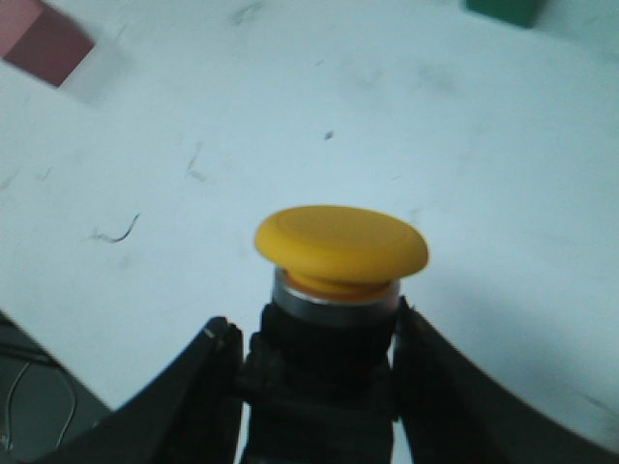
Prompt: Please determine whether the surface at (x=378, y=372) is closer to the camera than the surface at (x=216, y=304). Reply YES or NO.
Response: YES

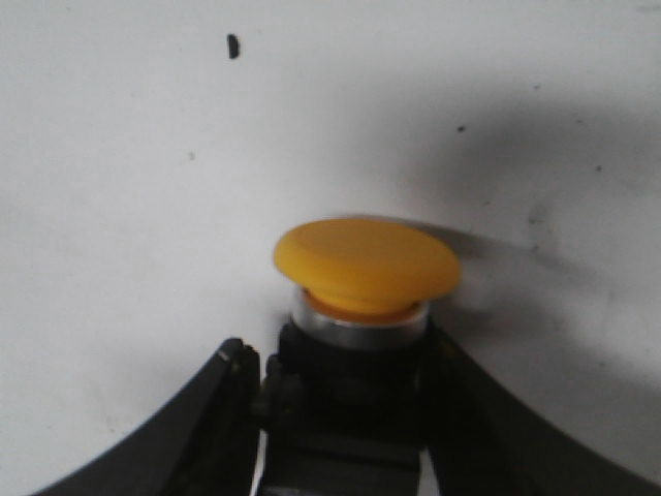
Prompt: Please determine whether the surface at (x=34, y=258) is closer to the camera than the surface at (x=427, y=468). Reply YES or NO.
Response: NO

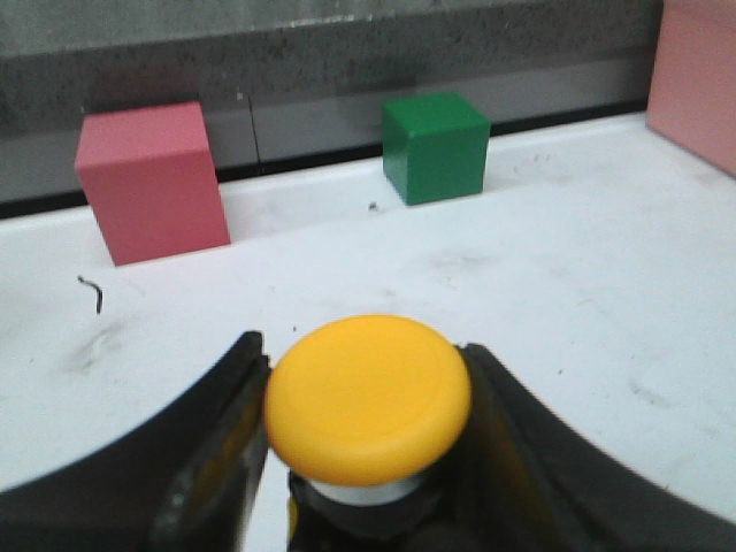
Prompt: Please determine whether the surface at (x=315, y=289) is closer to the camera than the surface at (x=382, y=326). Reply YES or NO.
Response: NO

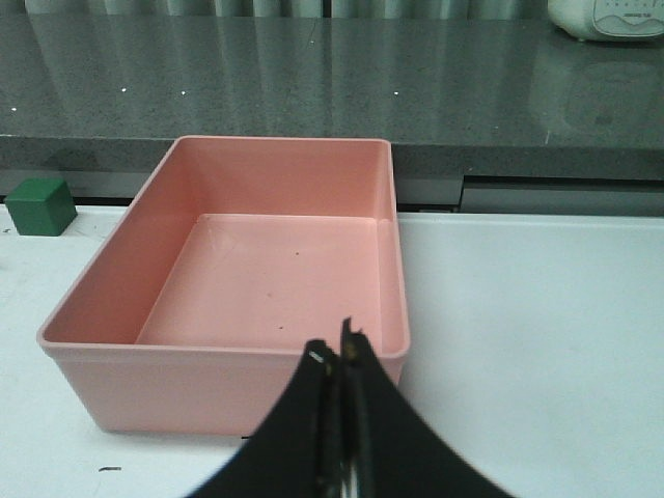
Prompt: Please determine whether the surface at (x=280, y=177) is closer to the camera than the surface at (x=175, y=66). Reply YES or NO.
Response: YES

